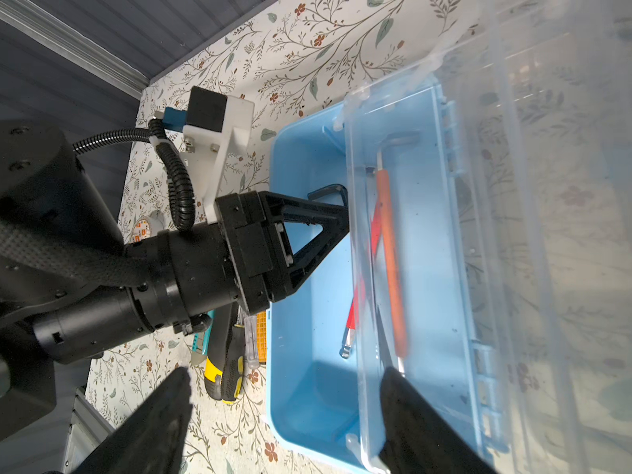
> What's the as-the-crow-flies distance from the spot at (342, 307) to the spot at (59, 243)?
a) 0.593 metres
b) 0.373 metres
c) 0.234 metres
c
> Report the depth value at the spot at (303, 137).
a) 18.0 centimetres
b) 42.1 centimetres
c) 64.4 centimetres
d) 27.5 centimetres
d
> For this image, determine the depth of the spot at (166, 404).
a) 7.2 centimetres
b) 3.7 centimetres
a
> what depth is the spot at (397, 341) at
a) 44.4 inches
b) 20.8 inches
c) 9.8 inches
c
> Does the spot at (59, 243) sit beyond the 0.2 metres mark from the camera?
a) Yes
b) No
b
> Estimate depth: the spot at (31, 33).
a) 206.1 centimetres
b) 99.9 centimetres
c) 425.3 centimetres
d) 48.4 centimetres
d
